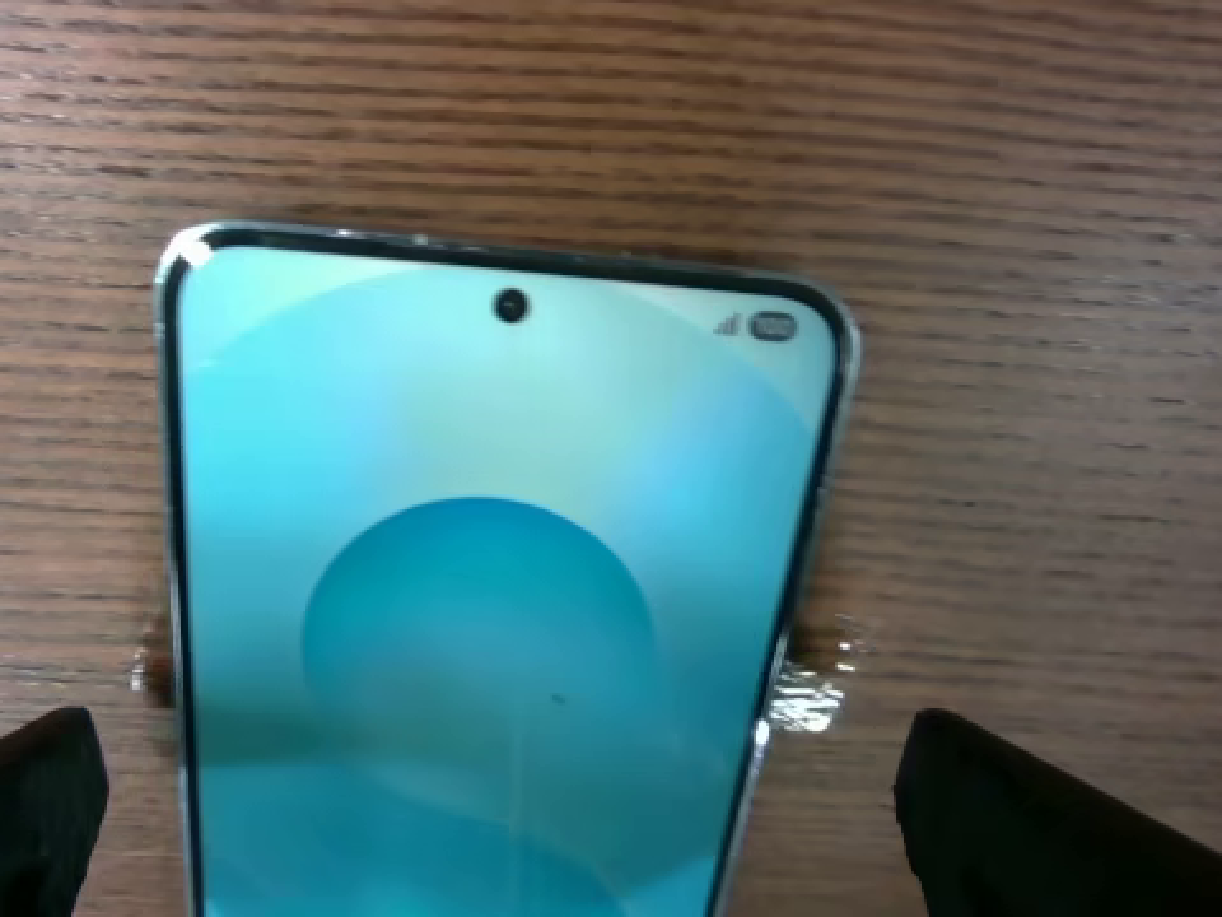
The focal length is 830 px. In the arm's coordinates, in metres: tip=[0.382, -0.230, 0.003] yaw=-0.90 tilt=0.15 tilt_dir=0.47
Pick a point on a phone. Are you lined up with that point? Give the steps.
Phone: pixel (497, 510)
Where the gripper would land: (502, 731)
Offset right in the picture ~ 0.000 m
Offset up in the picture ~ 0.028 m
Picture right, in the arm's axes = (cos(yaw), sin(yaw)) = (cos(-0.90), sin(-0.90)) = (0.622, -0.783)
Picture up, in the arm's axes = (-sin(yaw), cos(yaw)) = (0.783, 0.622)
Move = offset right * picture right + offset up * picture up = 0.000 * (0.622, -0.783) + 0.028 * (0.783, 0.622) = (0.022, 0.017) m
Goal = tip + move = (0.382, -0.230) + (0.022, 0.017) = (0.404, -0.213) m
Distance to move = sqrt(0.022**2 + 0.017**2) = 0.028 m
Lined up (within 0.02 m)? 0.028 >= 0.02, so no
